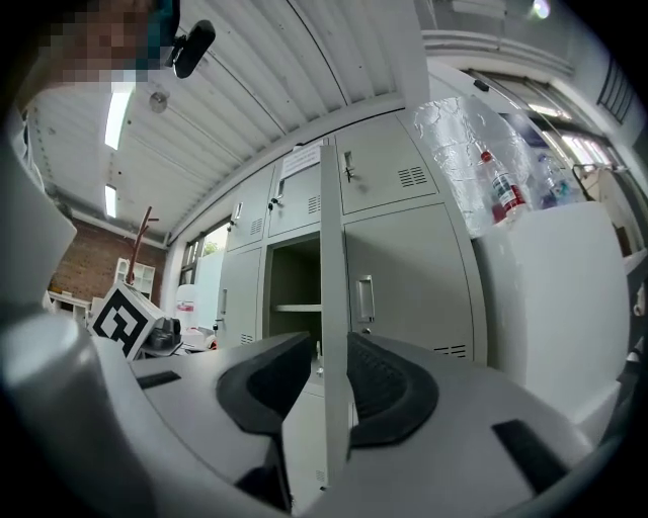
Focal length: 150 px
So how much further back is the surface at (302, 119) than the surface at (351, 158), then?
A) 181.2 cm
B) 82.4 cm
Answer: B
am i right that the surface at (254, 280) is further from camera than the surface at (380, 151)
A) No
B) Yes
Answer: B
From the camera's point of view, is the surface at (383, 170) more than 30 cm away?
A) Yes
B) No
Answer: A
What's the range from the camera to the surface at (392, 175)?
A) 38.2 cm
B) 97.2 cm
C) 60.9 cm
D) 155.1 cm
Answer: A
